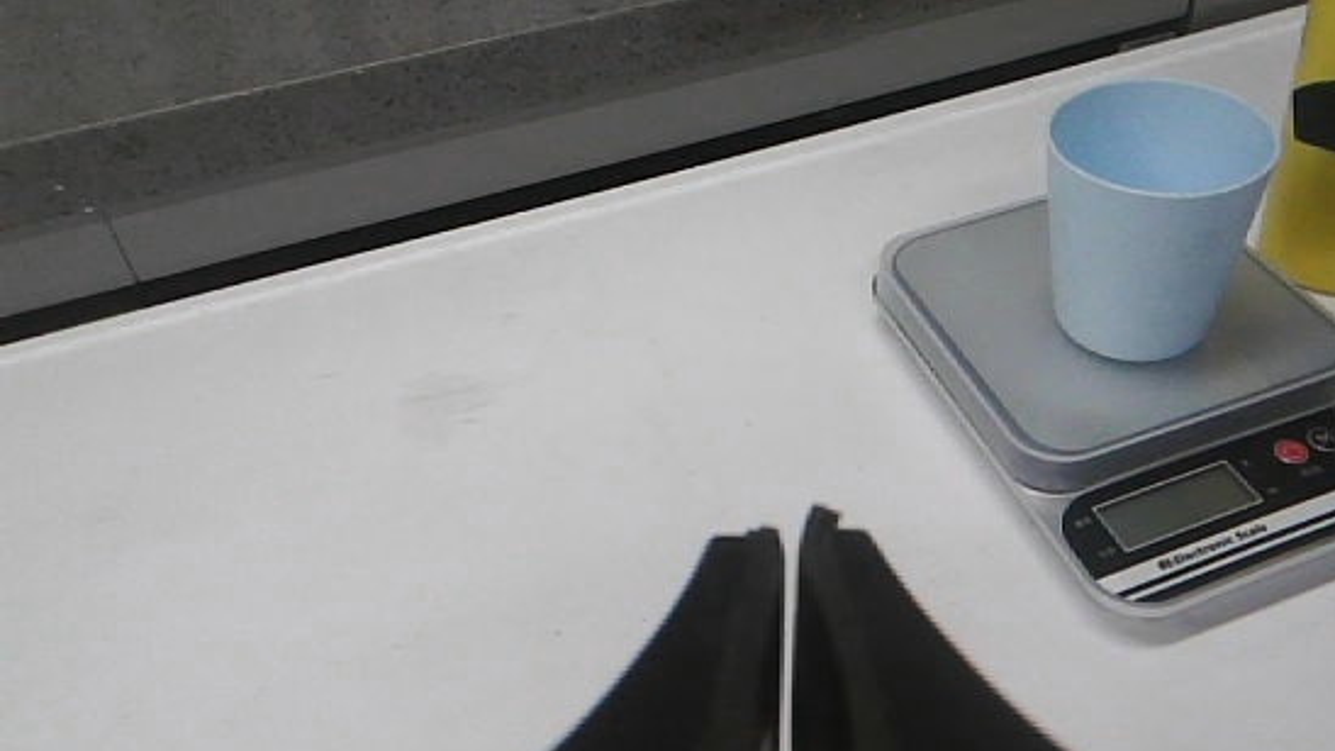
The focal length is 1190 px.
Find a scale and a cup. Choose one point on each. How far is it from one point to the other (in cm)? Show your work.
Scale: at (1248, 466), depth ≈ 42.5 cm
Cup: at (1160, 162), depth ≈ 44.7 cm
Offset across the image ≈ 11.4 cm
Depth offset = 44.7 - 42.5 = 2.2 cm
Total distance = √(offset across the image² + depth offset²) = √(11.4² + 2.2²) = 11.6 cm
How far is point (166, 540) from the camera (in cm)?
46.0
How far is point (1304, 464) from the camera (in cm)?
42.5
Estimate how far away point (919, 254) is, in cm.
50.6
